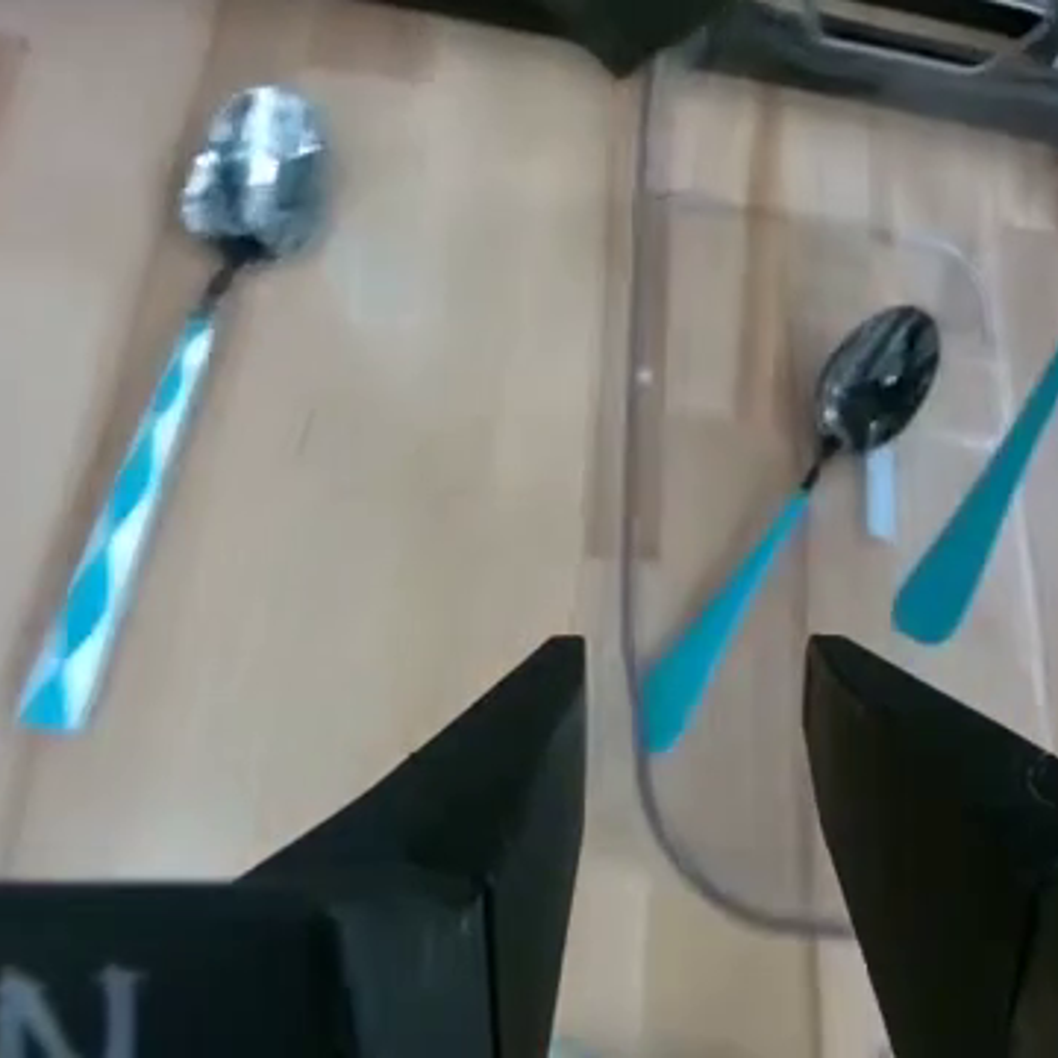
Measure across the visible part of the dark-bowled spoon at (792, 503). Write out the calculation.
Physical size ≈ 16.5 cm
Endpoints: (642, 730), (922, 310)
Size in pixels = √((922 − 642)² + (730 − 310)²) = 505 px
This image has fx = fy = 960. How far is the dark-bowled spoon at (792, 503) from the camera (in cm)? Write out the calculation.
Distance from the camera = focal length × physical size / size in pixels = 960 × 16.5 / 505 = 31.4 cm
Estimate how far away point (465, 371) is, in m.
0.305
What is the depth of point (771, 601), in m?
0.301
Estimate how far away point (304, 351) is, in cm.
29.6
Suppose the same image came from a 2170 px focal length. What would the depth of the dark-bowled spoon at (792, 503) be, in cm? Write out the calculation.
Distance from the camera = focal length × physical size / size in pixels = 2170 × 16.5 / 505 = 70.9 cm
